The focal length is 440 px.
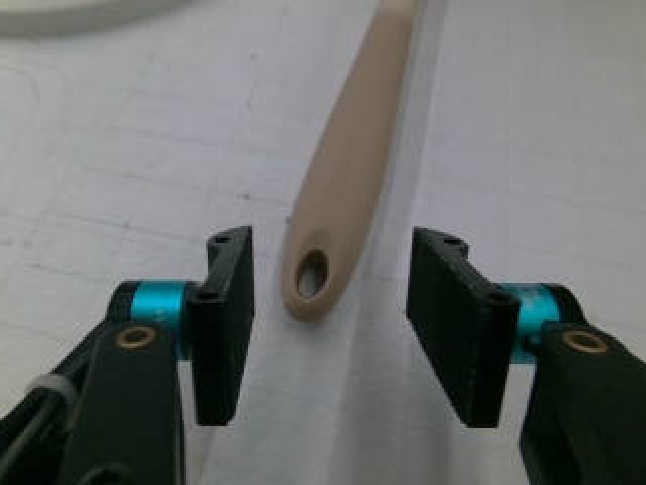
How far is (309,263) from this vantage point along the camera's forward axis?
123 mm

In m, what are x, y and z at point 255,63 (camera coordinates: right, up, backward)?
(-0.028, 0.073, -0.177)

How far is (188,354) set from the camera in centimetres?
7.4

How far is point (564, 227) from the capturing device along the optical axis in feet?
0.468

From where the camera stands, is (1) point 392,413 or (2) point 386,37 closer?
(1) point 392,413

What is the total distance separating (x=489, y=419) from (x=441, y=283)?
0.081ft

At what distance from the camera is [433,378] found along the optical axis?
4.70 inches

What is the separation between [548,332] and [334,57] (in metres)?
0.143

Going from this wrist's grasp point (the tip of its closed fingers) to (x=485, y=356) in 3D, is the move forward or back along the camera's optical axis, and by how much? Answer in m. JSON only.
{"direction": "back", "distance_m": 0.041}

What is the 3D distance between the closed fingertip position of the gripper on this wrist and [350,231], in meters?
0.016

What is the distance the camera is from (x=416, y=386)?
0.118 metres

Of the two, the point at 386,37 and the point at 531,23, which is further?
the point at 531,23

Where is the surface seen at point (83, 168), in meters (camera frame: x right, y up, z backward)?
(-0.086, 0.026, -0.151)

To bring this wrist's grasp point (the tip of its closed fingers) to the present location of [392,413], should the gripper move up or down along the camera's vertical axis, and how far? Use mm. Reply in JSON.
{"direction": "down", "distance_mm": 37}

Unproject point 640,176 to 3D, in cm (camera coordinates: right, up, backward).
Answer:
(10.5, 2.2, -15.2)

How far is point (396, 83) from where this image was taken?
0.155 meters

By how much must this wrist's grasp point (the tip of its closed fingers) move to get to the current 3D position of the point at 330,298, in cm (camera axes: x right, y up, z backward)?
(0.1, -0.7, -0.3)

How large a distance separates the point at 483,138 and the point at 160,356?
13.8cm

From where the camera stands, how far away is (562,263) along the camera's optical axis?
0.136 metres

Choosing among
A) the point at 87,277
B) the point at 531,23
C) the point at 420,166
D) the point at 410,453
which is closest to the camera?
the point at 410,453

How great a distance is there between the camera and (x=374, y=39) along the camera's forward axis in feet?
0.531

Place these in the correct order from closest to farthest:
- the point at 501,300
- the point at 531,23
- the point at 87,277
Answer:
the point at 501,300
the point at 87,277
the point at 531,23

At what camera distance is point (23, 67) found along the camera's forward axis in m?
0.176

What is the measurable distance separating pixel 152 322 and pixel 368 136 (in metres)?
0.094

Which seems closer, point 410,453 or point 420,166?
point 410,453

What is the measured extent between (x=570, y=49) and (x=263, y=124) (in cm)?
12.7

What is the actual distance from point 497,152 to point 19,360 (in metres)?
0.165
